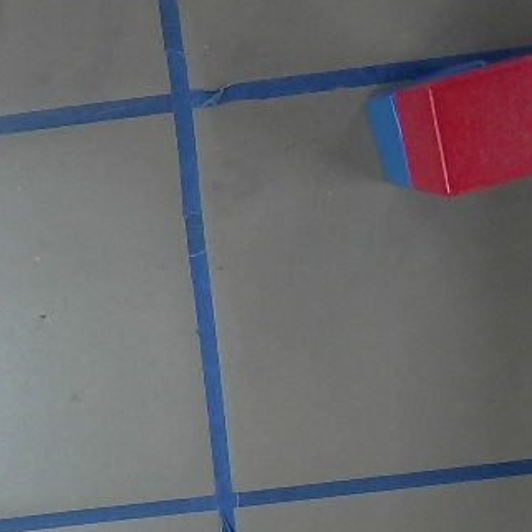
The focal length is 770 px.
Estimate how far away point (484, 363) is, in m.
0.454
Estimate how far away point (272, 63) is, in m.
0.412
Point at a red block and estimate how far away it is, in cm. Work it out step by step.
Position in the image: (474, 128)
Opposite edges: (464, 73), (491, 184)
Size in pixels = sqrt((491 - 464)^2 + (184 - 73)^2) = 114 px
Physical size ≈ 4.8 cm
Distance = focal length * physical size / size in pixels = 770 * 4.8 / 114 = 32.4 cm
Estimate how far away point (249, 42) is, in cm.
40.9
